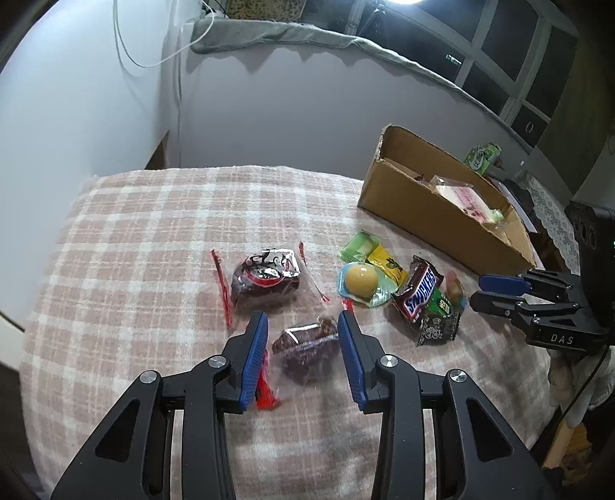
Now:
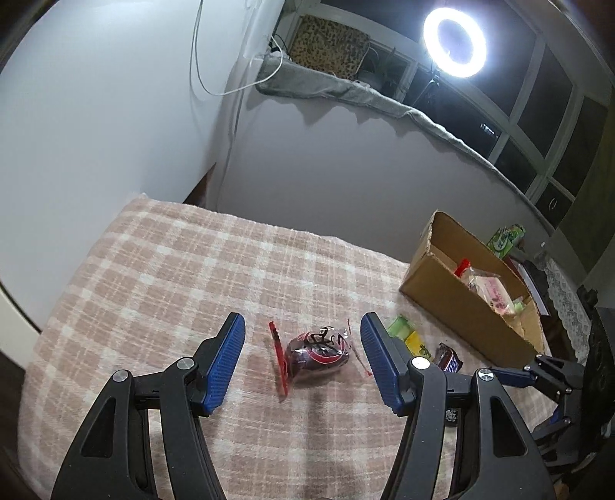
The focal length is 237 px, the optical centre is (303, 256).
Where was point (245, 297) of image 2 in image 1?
[190, 238]
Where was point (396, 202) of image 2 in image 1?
[358, 131]
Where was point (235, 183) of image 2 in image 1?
[191, 146]
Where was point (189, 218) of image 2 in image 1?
[135, 182]
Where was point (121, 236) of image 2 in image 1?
[77, 218]
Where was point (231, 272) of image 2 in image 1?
[176, 219]
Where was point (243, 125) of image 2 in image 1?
[187, 89]
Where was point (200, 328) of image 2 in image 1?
[150, 277]
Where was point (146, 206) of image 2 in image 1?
[96, 184]
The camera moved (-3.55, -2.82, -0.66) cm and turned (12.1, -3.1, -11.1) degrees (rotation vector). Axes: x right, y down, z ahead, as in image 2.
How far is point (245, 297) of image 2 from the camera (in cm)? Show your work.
In image 1: (190, 238)
Lens distortion: too large to triangulate
Estimated depth: about 19.7 cm
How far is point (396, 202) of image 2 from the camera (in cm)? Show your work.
In image 1: (358, 131)
Lens distortion: too large to triangulate
Estimated depth: about 70.6 cm
